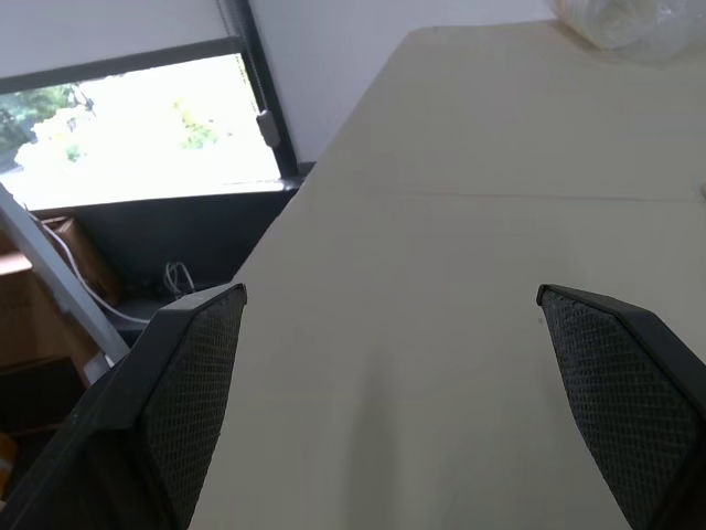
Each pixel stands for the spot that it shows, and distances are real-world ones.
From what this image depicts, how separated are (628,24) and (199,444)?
0.525m

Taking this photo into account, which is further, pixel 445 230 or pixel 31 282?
pixel 31 282

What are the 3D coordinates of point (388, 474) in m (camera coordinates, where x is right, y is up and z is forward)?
(0.013, -0.074, 0.155)

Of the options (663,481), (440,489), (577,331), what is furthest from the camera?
(440,489)

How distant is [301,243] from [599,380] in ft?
0.713

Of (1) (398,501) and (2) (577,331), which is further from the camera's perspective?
(1) (398,501)

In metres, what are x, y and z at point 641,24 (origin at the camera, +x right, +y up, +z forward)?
(0.277, 0.232, 0.411)

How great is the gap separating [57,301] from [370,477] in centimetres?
91.8

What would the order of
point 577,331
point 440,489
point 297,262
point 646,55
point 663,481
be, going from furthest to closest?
point 646,55, point 297,262, point 440,489, point 577,331, point 663,481

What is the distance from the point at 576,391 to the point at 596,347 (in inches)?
0.52

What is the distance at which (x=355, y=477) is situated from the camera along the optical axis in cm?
15.6

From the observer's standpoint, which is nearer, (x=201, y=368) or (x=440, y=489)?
(x=201, y=368)

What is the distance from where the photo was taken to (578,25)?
1.517 ft

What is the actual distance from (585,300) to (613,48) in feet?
1.518

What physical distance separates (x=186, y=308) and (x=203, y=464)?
0.027m

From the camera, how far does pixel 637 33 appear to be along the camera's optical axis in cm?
41.4

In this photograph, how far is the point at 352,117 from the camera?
0.433 meters

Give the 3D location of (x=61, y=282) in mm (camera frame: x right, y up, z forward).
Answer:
(-566, -28, 846)

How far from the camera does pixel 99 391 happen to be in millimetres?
61

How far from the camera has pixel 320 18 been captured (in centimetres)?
86.2

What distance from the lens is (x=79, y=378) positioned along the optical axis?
0.909m

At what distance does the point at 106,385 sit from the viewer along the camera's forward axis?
2.42 inches

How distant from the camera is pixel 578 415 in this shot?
0.087 meters
